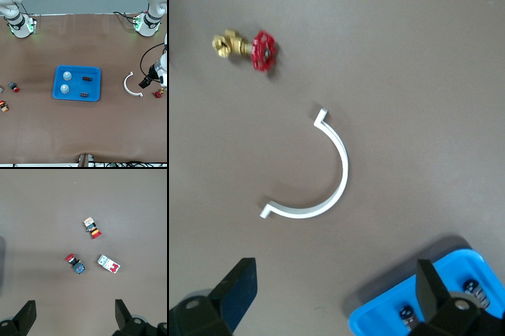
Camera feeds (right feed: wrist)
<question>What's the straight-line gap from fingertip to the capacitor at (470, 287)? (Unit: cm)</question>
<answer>39.6</answer>
